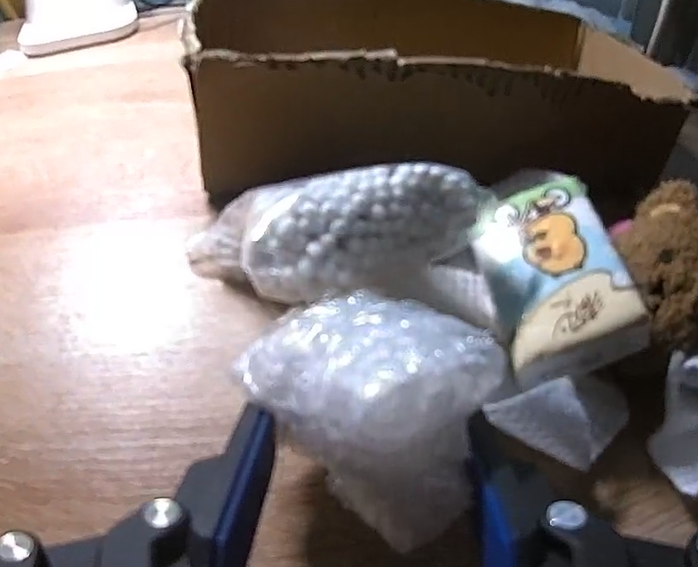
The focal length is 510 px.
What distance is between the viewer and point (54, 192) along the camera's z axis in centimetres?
20.9

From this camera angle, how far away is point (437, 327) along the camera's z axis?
106mm

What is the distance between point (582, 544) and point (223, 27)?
291mm

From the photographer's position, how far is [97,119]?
0.256 metres

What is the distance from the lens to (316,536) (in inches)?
4.98

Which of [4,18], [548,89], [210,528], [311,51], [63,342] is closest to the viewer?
[210,528]

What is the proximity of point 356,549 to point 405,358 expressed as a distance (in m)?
0.065

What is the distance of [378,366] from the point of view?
0.097 meters

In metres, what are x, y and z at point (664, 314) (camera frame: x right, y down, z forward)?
(0.107, 0.010, 0.150)

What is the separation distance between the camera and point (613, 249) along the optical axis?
151 millimetres

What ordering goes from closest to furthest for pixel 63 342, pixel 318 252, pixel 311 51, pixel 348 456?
pixel 348 456 → pixel 318 252 → pixel 63 342 → pixel 311 51

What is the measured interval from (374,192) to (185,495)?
0.090 meters

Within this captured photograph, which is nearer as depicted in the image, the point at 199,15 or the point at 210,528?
the point at 210,528

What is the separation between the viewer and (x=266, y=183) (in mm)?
216

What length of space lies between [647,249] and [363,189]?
106mm

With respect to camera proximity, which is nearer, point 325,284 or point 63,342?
point 325,284

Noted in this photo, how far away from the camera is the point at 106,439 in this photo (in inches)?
5.37

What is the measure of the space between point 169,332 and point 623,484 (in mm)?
164

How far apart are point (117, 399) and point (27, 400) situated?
3.3cm

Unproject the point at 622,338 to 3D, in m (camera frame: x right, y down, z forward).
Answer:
(0.085, 0.017, 0.142)

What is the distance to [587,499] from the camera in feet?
0.459

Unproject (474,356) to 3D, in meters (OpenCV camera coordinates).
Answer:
(0.025, 0.015, 0.100)

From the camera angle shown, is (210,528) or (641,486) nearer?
(210,528)
